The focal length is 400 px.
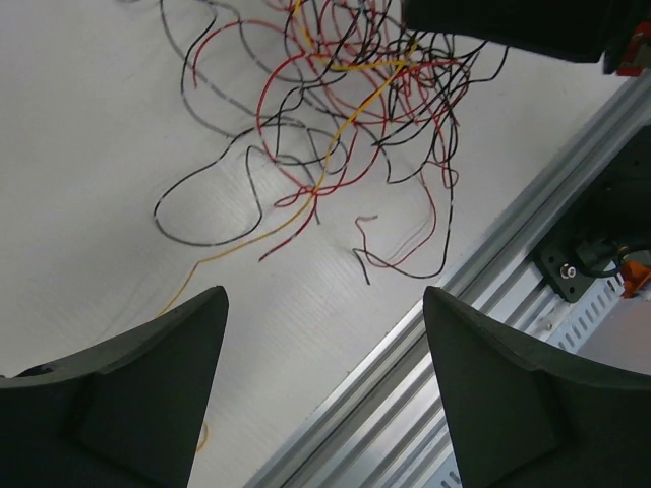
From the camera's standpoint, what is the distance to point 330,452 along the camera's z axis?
325 millimetres

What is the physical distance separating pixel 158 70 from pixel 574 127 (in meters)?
0.368

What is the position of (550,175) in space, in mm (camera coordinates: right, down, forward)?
(211, -71, 375)

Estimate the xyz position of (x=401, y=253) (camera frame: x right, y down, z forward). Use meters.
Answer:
(0.061, 0.003, 0.331)

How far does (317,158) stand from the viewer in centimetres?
30.2

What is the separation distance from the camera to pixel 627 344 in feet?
1.384

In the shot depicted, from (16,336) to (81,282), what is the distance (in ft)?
0.164

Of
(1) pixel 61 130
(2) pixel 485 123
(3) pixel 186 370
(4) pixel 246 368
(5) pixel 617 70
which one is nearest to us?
(3) pixel 186 370

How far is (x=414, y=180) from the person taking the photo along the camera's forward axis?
32.9cm

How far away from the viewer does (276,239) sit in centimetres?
29.6

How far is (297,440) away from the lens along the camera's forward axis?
0.315 meters

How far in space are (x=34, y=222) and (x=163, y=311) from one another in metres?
0.097

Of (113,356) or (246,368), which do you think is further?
(246,368)

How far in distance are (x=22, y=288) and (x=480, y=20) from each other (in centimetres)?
29.3

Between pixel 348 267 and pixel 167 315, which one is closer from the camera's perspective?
pixel 167 315

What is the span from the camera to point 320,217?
1.004ft

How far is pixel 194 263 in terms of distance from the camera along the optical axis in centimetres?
28.0
